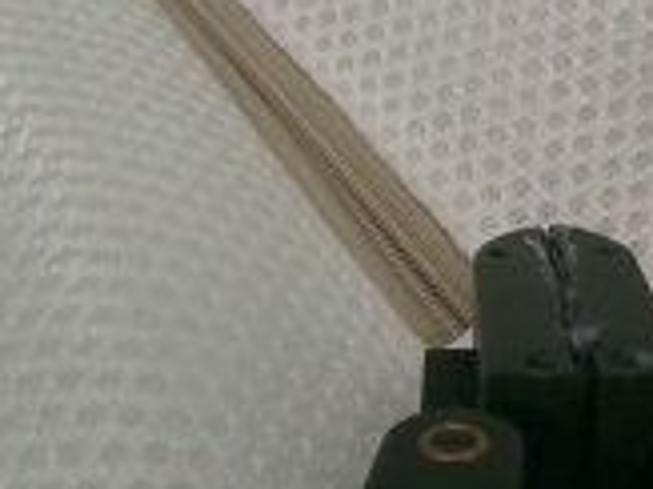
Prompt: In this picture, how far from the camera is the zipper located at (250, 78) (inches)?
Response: Around 6in.

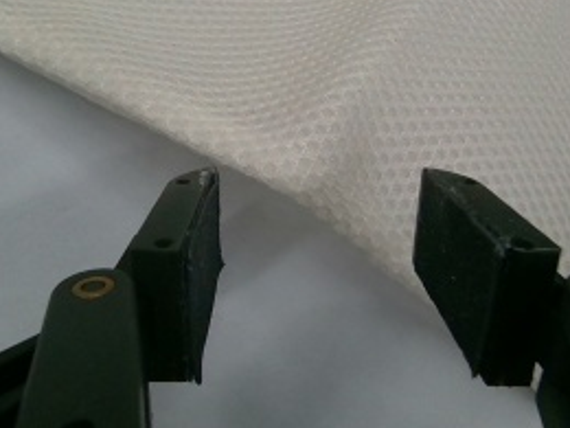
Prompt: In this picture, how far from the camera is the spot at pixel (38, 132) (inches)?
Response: Around 5in.

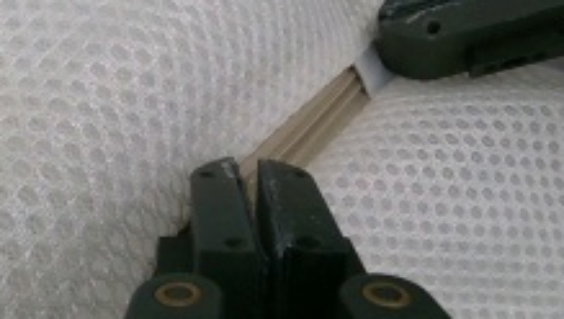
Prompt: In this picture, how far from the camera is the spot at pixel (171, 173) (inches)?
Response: Around 4in.

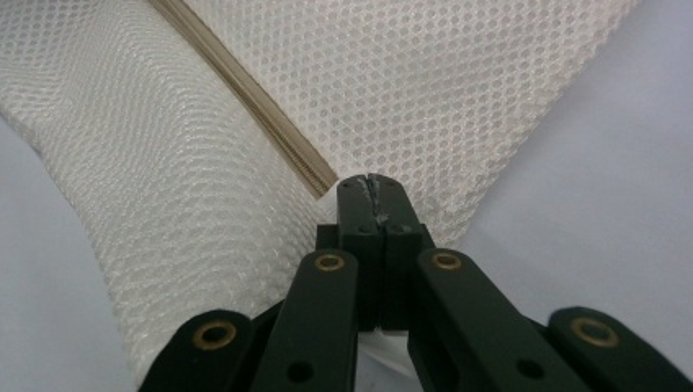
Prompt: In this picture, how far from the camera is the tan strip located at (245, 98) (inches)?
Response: Around 5in.

